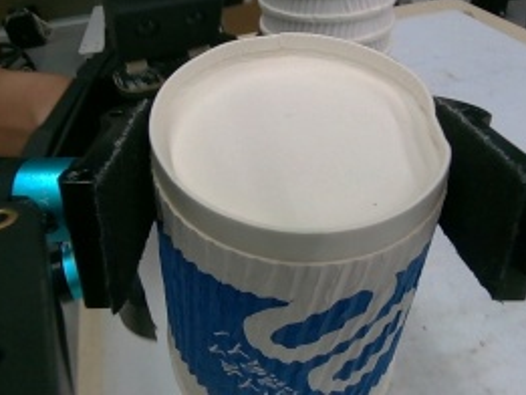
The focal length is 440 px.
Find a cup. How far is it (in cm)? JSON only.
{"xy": [301, 148], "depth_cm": 9.2}
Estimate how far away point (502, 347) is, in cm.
23.7
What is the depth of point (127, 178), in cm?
8.7
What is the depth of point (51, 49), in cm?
224.2
